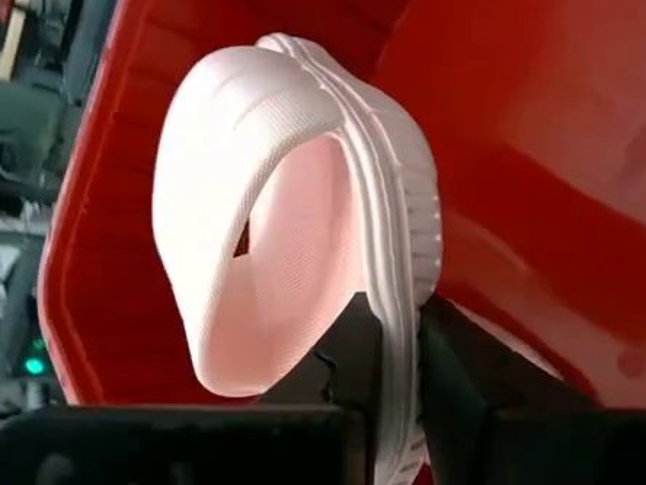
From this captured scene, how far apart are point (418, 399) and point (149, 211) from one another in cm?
29.9

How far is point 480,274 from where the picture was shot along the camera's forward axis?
0.329 meters

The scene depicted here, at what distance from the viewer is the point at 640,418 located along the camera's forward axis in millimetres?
34

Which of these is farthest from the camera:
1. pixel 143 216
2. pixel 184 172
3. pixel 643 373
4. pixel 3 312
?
pixel 3 312

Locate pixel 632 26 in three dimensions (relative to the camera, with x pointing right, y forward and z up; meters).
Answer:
(0.190, 0.279, 0.133)

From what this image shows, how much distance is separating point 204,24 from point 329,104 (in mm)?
217

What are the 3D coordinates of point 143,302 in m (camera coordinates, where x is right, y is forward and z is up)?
(-0.135, 0.359, -0.045)

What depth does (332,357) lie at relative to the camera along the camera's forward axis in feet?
0.244

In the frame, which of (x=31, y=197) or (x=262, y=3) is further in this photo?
(x=31, y=197)

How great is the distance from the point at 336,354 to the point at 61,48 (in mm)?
3135

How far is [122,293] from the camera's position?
349mm

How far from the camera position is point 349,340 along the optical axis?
81mm

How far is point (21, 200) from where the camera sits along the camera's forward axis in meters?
3.185

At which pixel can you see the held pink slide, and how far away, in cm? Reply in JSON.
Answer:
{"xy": [287, 222], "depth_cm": 14.8}

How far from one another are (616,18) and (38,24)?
2991mm

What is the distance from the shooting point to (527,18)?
0.325 meters

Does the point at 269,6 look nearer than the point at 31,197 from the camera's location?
Yes

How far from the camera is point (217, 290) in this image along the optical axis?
0.124 m
